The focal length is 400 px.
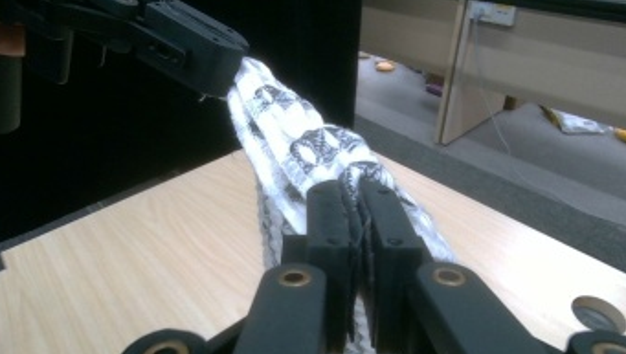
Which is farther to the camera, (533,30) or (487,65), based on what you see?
(487,65)

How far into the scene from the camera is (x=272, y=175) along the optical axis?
0.407ft

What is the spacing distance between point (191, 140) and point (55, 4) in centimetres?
119.0

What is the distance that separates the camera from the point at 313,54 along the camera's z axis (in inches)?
59.86

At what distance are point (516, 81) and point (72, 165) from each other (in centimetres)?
158.7

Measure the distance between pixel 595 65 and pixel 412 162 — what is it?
2.479ft

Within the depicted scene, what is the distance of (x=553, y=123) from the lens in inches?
82.00

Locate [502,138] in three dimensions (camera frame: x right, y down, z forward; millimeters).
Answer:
(921, -187, 1953)

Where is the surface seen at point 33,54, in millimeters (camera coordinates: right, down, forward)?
(-116, -51, 165)

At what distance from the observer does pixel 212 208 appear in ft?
1.87

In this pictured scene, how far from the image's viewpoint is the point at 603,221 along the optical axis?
1462mm

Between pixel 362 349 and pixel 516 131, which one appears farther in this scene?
pixel 516 131

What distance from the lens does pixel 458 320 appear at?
5.6 centimetres

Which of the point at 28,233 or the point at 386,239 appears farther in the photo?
the point at 28,233

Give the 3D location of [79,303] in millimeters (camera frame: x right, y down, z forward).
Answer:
(-259, 141, 436)

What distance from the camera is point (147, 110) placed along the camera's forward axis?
1147 millimetres

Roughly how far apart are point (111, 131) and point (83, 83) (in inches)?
5.79

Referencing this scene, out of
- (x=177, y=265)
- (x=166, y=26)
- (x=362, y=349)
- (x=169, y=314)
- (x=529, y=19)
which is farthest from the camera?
(x=529, y=19)

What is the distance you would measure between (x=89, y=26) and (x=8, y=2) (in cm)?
2.6

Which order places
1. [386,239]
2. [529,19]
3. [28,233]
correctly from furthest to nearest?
[529,19] → [28,233] → [386,239]

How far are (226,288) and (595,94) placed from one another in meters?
1.50

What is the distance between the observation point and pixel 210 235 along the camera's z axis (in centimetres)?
52.2

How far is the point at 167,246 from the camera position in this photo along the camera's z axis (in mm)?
506
